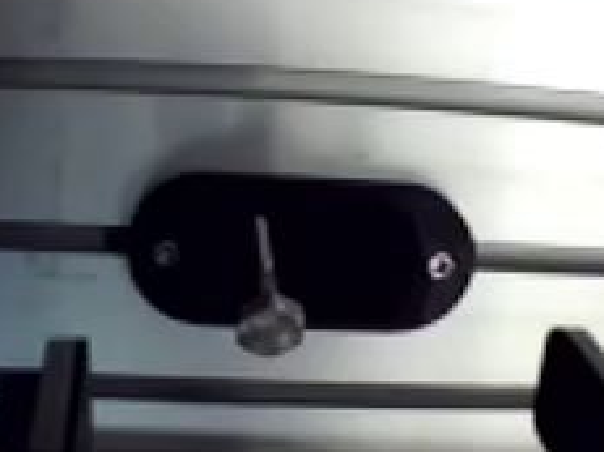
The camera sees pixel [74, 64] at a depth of 281 millimeters.
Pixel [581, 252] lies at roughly 321 millimeters from the camera.
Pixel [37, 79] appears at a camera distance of 281 millimeters.
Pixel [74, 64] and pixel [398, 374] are 141 millimeters apart.
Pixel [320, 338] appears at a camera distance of 315 millimeters.
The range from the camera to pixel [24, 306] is 300 millimeters.
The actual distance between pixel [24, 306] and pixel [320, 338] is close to 93 millimeters.
